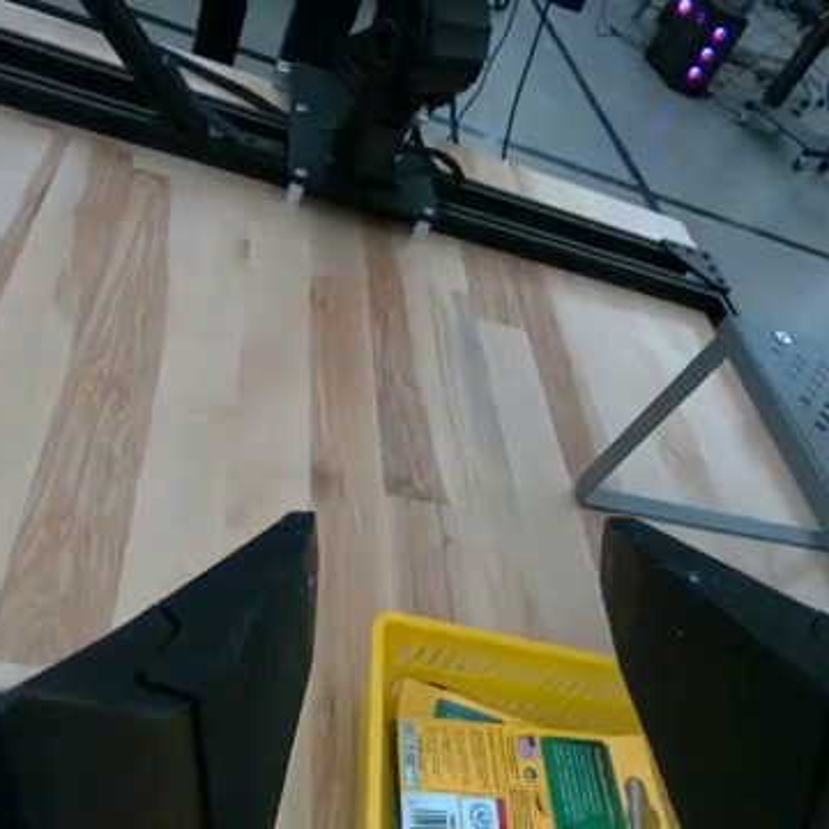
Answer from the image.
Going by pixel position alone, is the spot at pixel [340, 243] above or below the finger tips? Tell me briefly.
The spot at pixel [340, 243] appears above the finger tips in the picture.

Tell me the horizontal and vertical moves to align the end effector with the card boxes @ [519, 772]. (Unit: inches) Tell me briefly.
Just 1.6 inches right and 7.2 inches down.

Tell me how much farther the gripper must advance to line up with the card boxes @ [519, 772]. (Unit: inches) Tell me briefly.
Approx. 5.3 inches.

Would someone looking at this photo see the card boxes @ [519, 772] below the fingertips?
Yes.

